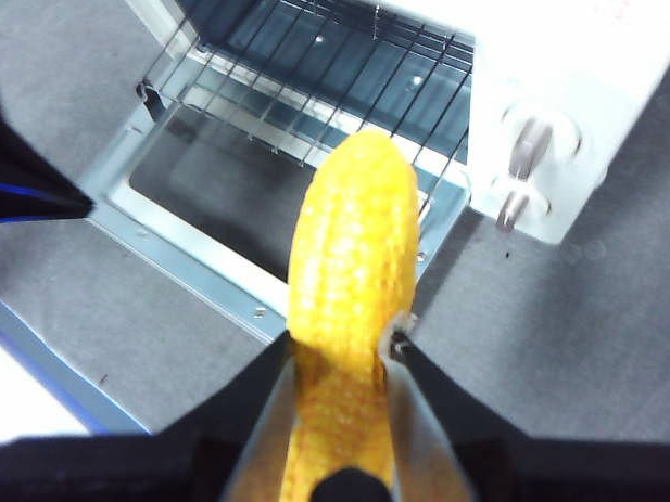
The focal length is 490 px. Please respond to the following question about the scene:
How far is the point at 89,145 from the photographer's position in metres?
0.479

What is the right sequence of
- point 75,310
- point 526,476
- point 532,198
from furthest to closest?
point 75,310
point 532,198
point 526,476

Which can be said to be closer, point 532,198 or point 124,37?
point 532,198

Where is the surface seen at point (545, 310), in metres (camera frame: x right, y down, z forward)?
(0.149, 0.042, 0.346)

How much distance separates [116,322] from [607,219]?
0.394 metres

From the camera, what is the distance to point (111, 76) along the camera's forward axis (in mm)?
500

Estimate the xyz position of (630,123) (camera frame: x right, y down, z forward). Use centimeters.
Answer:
(11.5, -5.0, 19.0)

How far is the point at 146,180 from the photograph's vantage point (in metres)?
0.453

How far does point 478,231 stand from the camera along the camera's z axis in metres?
0.373

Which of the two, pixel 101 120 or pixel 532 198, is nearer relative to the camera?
pixel 532 198

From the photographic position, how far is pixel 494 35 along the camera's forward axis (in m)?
0.192

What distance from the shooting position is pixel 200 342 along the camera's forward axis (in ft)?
1.287

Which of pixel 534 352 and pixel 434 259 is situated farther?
pixel 434 259

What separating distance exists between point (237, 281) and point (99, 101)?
0.253 metres

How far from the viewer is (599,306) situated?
339 mm

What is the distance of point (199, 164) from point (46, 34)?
0.267 meters

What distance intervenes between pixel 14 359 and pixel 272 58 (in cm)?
34.3

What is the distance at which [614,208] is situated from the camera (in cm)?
35.7

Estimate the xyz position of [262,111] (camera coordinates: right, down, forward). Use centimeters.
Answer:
(-6.6, -12.7, 44.3)

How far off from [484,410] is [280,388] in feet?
0.130

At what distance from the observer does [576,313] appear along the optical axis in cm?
34.1

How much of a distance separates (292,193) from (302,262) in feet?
0.985

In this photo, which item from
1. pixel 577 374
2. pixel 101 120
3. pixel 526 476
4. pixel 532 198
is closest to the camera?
pixel 526 476
